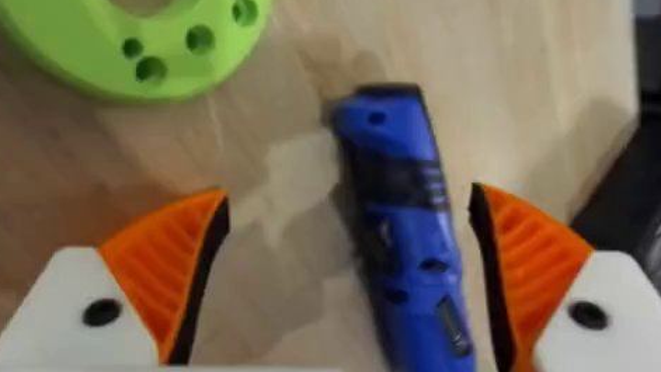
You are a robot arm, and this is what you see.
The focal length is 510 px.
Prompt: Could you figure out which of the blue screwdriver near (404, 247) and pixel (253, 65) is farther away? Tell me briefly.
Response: The blue screwdriver near (404, 247) is further.

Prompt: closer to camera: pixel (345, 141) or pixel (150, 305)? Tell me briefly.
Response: The closer one is pixel (150, 305).

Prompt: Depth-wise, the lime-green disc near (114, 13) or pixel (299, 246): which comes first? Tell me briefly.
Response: The lime-green disc near (114, 13), I think.

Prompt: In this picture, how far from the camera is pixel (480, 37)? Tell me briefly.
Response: The camera is 29.1 cm from pixel (480, 37).

